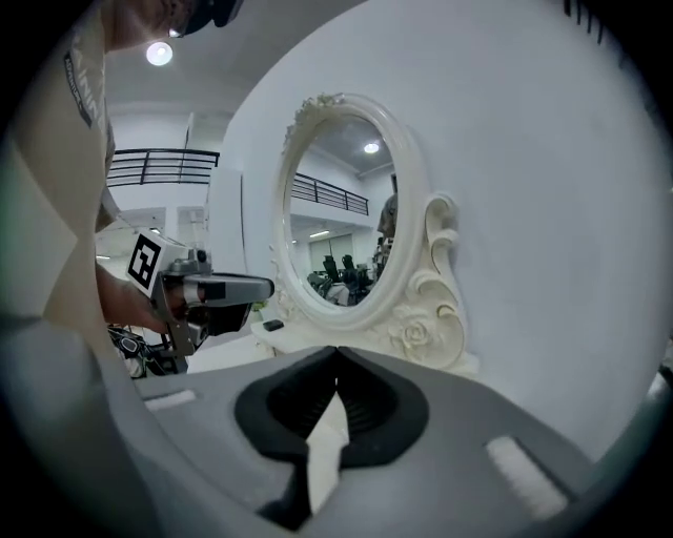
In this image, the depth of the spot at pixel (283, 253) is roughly 59.8 cm.
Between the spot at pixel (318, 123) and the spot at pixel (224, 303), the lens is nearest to the spot at pixel (224, 303).
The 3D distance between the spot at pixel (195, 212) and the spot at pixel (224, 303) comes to 417.5 cm.
